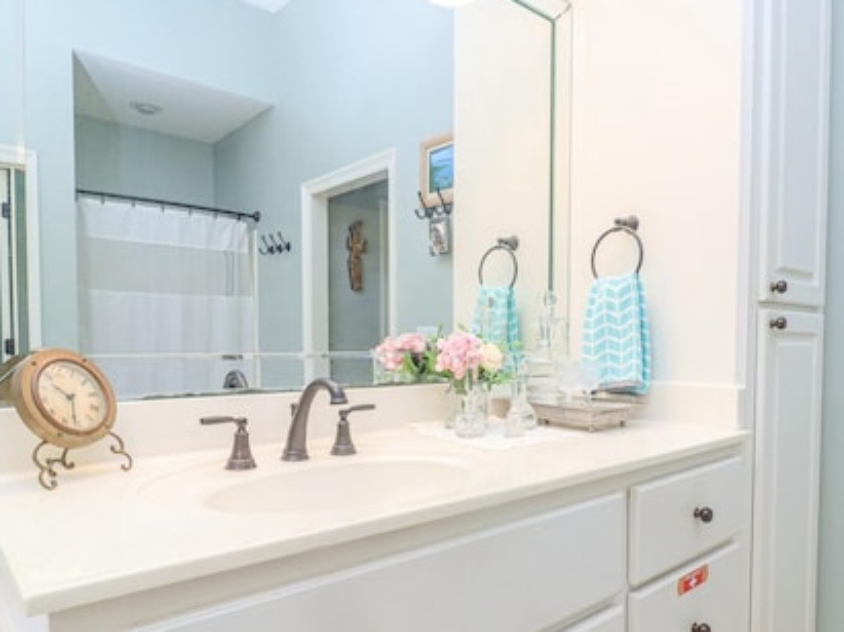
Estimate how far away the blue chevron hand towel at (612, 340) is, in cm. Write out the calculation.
Endpoints: (616, 275), (616, 389)
Actual span ~ 27.9 cm
Span in pixels = 389 - 275 = 114 px
Focal length ~ 630 px
Depth = focal length * actual span / span in pixels = 630 * 27.9 / 114 = 154.2 cm
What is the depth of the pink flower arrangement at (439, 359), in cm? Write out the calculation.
Endpoints: (373, 356), (505, 356)
Actual span ~ 29.0 cm
Span in pixels = 505 - 373 = 132 px
Depth = focal length * actual span / span in pixels = 630 * 29.0 / 132 = 138.4 cm
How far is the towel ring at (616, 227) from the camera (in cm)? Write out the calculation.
Endpoints: (634, 215), (634, 274)
Actual span ~ 14.8 cm
Span in pixels = 274 - 215 = 59 px
Depth = focal length * actual span / span in pixels = 630 * 14.8 / 59 = 158.0 cm
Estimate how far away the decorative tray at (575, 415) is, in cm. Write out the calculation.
Endpoints: (535, 414), (630, 414)
Actual span ~ 21.6 cm
Span in pixels = 630 - 535 = 95 px
Depth = focal length * actual span / span in pixels = 630 * 21.6 / 95 = 143.2 cm
